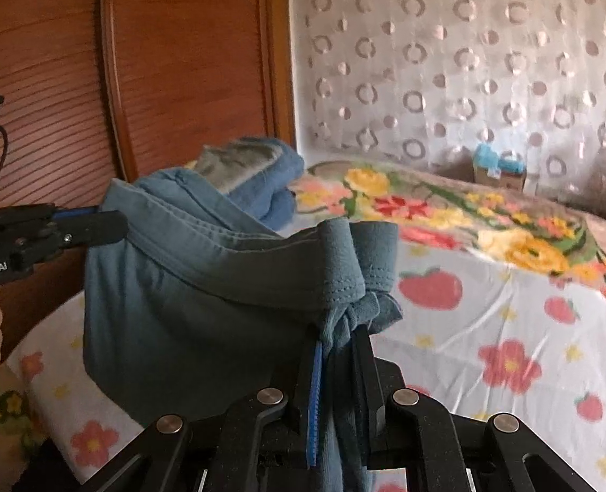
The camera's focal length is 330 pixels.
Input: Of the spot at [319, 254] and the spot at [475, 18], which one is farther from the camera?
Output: the spot at [475, 18]
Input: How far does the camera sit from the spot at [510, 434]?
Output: 0.2 feet
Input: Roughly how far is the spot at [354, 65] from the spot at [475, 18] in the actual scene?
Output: 2.8 feet
